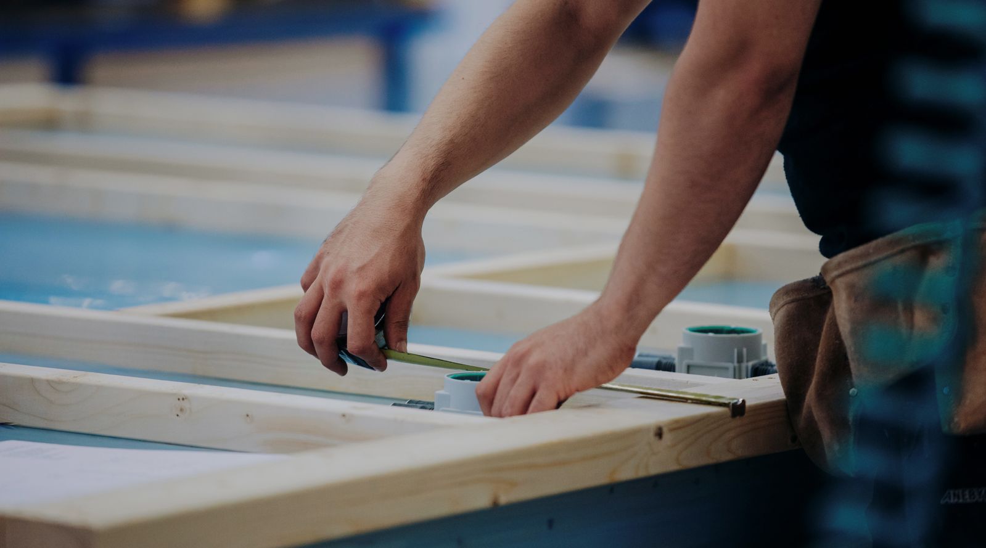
Question: What size is the teal plastic insert at [722, 330] along its longest edge (m)?
Answer: 0.08 m.

Question: The teal plastic insert at [722, 330] — depth (m)?
Answer: 2.21 m.

